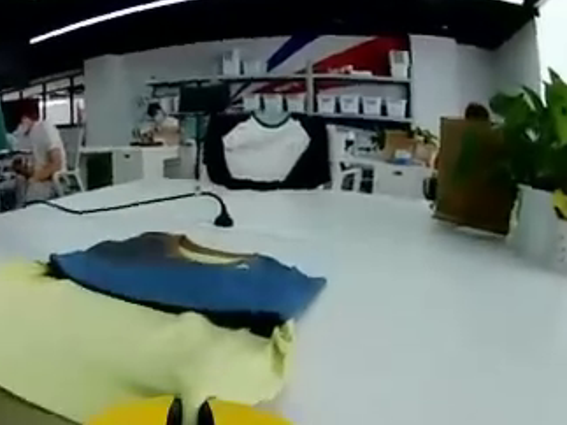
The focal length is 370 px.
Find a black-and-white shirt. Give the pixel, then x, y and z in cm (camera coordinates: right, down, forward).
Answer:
(265, 148), at (-6.0, -23.3, 133.9)

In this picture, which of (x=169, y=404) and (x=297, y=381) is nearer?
(x=169, y=404)

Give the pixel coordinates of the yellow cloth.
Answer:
(72, 327)

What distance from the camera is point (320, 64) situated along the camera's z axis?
5.25 meters

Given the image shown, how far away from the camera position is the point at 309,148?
4.264 feet

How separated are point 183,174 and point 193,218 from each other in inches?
145.59

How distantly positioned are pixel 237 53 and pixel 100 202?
506.8 centimetres

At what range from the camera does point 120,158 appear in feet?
11.58

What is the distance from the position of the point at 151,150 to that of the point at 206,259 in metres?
3.52

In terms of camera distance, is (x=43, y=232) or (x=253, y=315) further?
(x=43, y=232)

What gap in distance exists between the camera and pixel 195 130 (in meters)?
4.04

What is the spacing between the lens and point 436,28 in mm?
4585

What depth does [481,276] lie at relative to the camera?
50.9 centimetres

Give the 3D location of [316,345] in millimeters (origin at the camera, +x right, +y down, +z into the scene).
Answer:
(34, 117, 318)

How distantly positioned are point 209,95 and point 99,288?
3936 millimetres

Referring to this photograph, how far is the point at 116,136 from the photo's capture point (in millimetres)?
6102

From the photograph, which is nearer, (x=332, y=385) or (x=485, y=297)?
(x=332, y=385)

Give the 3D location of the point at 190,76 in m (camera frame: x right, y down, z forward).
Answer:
(-1.458, -2.290, 5.747)

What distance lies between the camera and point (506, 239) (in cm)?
73.7
